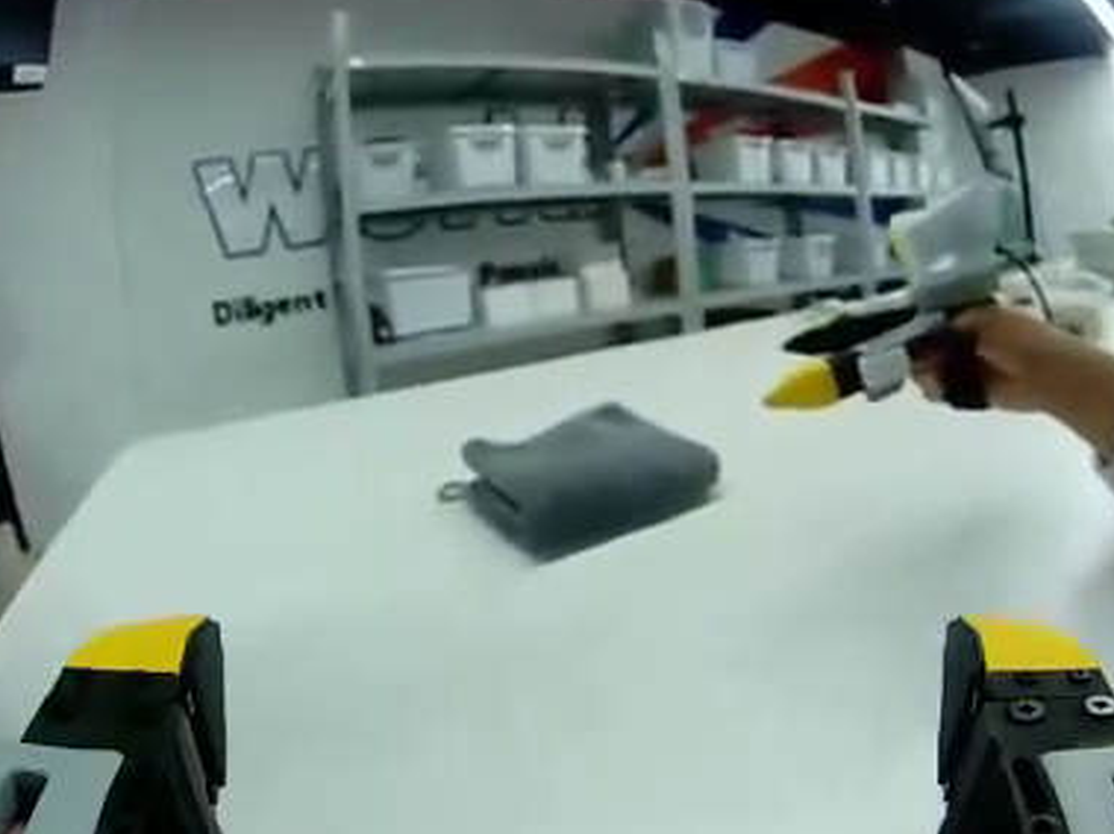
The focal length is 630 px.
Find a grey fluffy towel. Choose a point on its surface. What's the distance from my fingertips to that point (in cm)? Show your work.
Where the fingertips would meet: at (560, 593), depth ≈ 12.4 cm
Grey fluffy towel: at (604, 474), depth ≈ 48.5 cm
Forward = object depth - fingertip depth = 48.5 - 12.4 = 36.1 cm
Right of the fingertips ≈ 2.7 cm
Down from the fingertips ≈ 4.5 cm
Total distance = sqrt(forward^2 + right^2 + down^2) = sqrt(36.1^2 + 2.7^2 + 4.5^2) = 36.5 cm
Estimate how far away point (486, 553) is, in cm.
47.3
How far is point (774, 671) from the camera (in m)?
0.29
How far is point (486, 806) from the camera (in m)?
0.22
